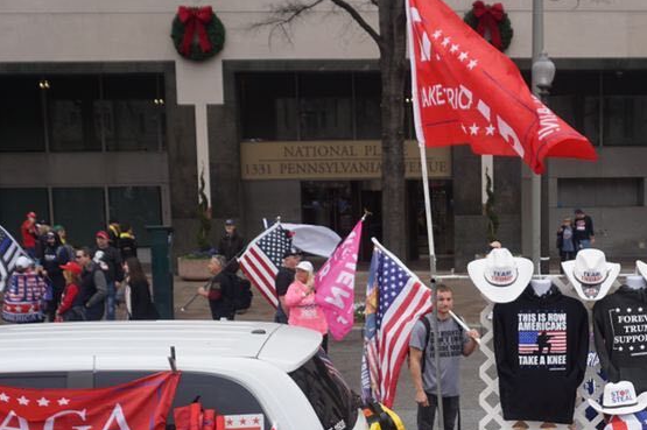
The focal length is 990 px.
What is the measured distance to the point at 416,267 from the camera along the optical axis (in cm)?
2948

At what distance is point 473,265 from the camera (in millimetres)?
5854

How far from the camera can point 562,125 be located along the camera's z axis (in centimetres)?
577

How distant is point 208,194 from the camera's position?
2912 cm

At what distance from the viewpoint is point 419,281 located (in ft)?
24.1

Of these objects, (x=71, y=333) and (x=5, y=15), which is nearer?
(x=71, y=333)

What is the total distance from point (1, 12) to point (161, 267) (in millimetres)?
12863

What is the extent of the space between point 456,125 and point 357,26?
74.4 feet

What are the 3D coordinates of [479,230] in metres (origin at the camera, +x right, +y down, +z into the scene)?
(4.42, 0.41, 28.00)

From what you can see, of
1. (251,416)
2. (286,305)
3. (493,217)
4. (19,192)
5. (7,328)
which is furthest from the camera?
(19,192)

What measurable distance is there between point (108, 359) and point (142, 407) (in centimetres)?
41

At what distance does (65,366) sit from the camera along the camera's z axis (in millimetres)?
5469

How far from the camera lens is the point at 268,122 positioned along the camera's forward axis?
106 feet

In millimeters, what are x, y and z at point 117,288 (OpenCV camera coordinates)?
(-3701, 1379, 18917)

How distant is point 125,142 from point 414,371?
26682 mm

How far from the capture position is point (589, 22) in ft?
89.8

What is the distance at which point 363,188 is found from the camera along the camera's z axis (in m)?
31.7

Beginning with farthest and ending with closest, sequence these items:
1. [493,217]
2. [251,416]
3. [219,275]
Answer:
[493,217]
[219,275]
[251,416]

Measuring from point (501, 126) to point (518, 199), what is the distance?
2293cm

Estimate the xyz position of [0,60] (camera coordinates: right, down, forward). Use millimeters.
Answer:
(-8662, -4127, 29618)

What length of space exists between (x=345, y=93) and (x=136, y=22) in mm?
6470

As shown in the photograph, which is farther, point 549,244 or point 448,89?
point 549,244
